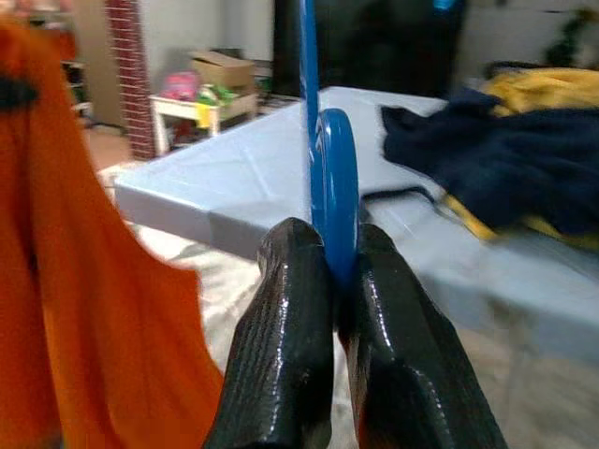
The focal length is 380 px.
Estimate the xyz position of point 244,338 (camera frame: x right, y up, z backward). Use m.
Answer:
(-0.009, -0.019, -0.062)

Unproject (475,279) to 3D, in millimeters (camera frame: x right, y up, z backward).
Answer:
(136, -46, -292)

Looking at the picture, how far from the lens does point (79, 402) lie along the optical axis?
26.4 cm

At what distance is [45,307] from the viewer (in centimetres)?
25.6

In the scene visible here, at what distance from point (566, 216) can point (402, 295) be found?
33.0cm

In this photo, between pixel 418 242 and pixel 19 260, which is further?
pixel 418 242

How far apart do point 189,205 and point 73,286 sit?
0.13 m

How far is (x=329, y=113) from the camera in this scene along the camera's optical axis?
0.291 feet

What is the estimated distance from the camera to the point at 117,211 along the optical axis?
0.935 ft

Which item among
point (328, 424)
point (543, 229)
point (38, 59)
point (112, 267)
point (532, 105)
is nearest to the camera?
point (328, 424)

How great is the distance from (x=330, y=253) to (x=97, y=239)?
0.24m

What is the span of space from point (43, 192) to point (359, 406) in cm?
25.2

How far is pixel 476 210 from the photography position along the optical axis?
1.156ft

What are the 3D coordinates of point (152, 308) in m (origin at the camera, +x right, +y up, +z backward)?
(-0.117, -0.070, -0.301)

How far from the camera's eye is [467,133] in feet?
1.38

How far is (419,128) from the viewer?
45.7 cm

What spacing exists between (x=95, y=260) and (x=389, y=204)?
27.1 centimetres

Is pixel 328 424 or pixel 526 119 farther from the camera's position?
pixel 526 119

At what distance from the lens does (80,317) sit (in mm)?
266

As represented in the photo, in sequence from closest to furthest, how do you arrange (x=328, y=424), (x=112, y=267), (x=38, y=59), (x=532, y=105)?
(x=328, y=424)
(x=38, y=59)
(x=112, y=267)
(x=532, y=105)

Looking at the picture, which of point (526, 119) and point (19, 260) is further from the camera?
point (526, 119)

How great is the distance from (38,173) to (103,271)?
7.9 cm

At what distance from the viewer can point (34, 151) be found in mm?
233
